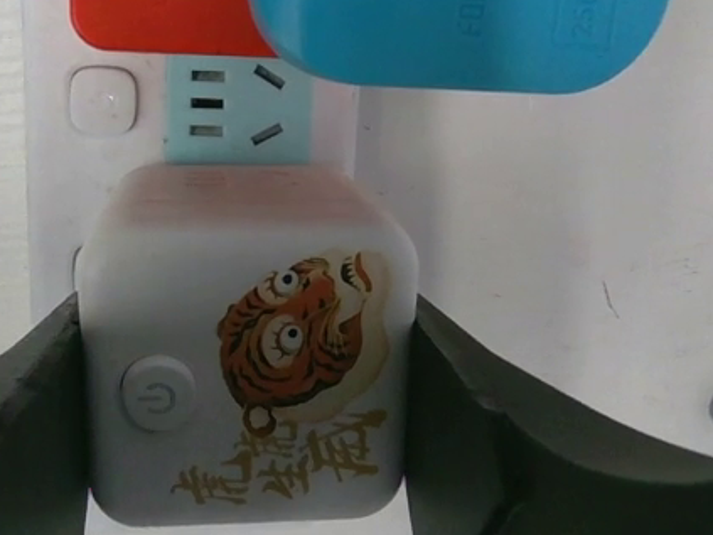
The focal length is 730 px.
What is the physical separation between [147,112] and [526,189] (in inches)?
4.41

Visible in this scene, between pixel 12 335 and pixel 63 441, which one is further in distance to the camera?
pixel 12 335

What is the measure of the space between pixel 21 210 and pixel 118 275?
0.310 ft

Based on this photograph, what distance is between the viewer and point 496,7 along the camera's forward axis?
0.311 feet

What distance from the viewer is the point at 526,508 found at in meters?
0.075

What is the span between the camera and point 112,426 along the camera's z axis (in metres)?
0.116

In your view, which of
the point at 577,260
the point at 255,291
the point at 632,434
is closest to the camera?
the point at 632,434

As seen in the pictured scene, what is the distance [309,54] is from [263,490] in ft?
0.240

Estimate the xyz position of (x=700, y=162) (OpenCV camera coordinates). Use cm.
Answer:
(9.9, -3.1, 22.5)

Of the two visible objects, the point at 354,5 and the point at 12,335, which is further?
the point at 12,335

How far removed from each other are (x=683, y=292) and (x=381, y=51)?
175mm

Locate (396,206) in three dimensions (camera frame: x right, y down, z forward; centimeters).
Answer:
(1.1, -1.7, 21.0)

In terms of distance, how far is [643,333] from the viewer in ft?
0.782

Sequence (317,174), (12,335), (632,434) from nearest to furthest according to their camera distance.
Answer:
1. (632,434)
2. (317,174)
3. (12,335)

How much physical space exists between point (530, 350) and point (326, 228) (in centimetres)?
13.3

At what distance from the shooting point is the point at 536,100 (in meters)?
0.209

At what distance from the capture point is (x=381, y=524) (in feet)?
0.787

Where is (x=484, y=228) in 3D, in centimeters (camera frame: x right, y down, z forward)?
(3.6, -1.2, 21.7)

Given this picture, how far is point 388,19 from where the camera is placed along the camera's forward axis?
93 millimetres

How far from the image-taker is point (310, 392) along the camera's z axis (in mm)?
122

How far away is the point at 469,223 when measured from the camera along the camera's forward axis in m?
0.216

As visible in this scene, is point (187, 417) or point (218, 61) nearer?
point (187, 417)

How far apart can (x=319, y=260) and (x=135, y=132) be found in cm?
6.9
